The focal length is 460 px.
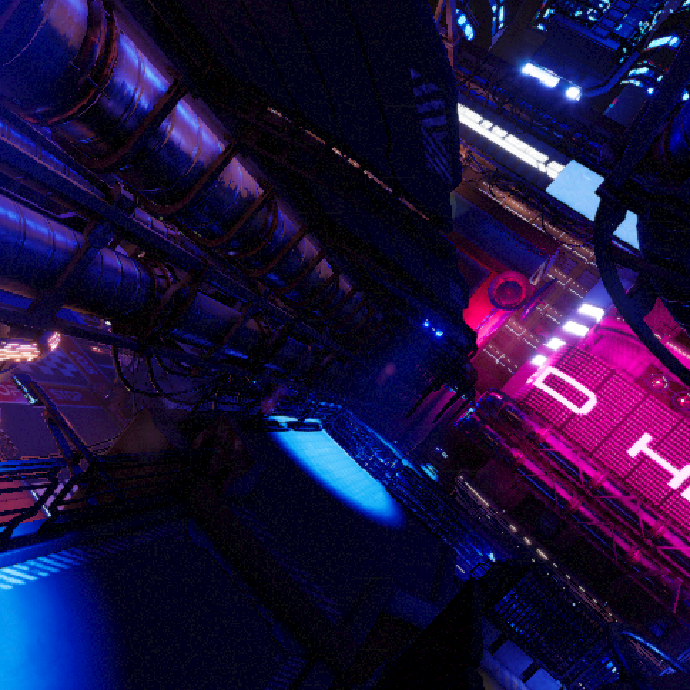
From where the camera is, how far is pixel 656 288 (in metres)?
9.46

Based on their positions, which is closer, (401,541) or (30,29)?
(30,29)

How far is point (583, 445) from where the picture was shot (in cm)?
3544

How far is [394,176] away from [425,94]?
7.30 feet

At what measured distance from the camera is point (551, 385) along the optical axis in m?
37.6

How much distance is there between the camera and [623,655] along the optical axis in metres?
3.75

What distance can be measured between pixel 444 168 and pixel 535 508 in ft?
129

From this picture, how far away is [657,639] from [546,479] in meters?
14.7

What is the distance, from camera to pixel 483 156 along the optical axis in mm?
49918

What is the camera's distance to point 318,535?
31.1ft

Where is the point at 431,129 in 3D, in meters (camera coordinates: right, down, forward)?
(0.70, -1.75, 3.93)

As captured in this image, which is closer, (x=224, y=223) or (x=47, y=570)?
(x=47, y=570)

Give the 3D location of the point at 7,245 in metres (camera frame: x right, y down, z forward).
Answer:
(-4.86, -1.40, 6.65)

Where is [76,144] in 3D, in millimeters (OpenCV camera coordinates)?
(-3982, -2924, 6984)

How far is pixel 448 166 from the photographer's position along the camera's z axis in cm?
424

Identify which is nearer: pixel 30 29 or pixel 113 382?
pixel 30 29

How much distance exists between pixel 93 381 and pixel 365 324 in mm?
28713

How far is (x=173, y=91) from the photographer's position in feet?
22.5

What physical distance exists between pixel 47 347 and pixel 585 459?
36783 millimetres

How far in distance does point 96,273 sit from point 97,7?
12.6ft

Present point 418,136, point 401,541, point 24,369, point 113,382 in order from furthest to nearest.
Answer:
point 113,382 > point 24,369 > point 401,541 > point 418,136

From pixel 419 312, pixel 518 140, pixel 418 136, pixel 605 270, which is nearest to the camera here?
pixel 418 136

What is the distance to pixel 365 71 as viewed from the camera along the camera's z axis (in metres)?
4.05
